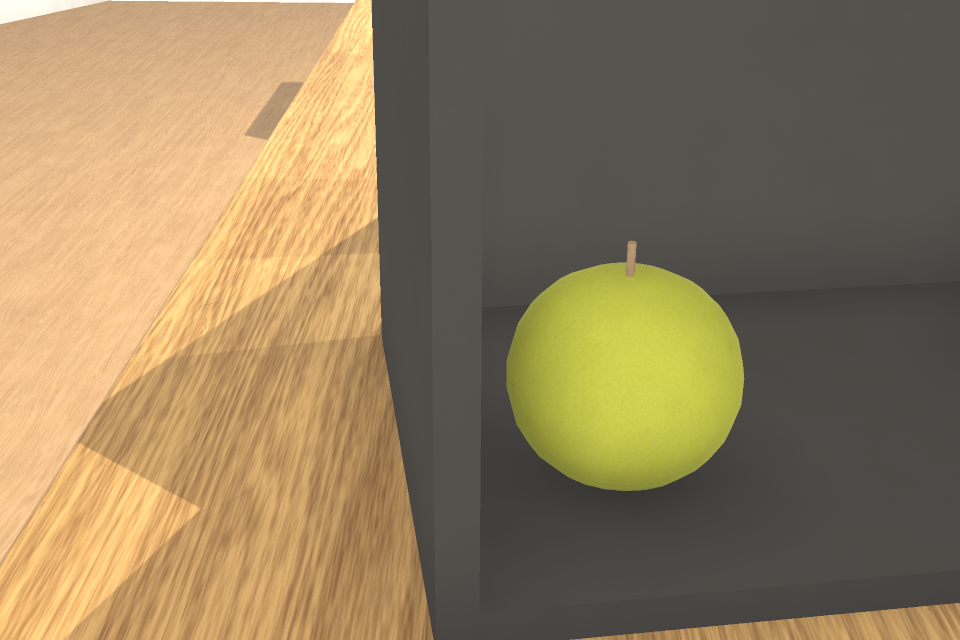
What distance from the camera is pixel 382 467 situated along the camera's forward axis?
389 mm

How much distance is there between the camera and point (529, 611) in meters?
0.306

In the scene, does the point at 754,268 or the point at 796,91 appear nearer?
the point at 796,91

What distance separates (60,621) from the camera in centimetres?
31.7

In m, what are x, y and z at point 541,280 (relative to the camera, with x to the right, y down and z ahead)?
(0.025, -0.016, 0.479)

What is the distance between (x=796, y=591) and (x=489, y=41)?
0.227 metres

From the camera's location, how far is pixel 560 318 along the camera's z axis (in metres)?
0.333

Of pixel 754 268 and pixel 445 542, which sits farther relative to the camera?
pixel 754 268

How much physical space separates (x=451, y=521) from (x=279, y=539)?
83 millimetres

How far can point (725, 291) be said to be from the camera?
0.493 metres

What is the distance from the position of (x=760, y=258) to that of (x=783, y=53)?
0.278 feet

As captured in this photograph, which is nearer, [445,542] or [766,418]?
[445,542]

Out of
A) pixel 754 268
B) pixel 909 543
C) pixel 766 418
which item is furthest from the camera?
pixel 754 268

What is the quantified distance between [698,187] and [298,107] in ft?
1.351

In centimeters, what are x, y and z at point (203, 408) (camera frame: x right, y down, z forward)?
(-9.9, 3.2, 42.5)

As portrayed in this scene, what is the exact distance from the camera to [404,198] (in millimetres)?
326

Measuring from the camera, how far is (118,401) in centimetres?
42.9

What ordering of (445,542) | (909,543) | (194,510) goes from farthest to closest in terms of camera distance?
(194,510) > (909,543) > (445,542)

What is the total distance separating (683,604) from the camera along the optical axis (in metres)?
0.313

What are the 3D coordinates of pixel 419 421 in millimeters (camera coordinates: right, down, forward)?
(-16, 27, 317)

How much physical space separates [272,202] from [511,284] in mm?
203

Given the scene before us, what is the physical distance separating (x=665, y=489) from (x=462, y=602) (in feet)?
0.280

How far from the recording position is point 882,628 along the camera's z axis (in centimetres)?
31.7
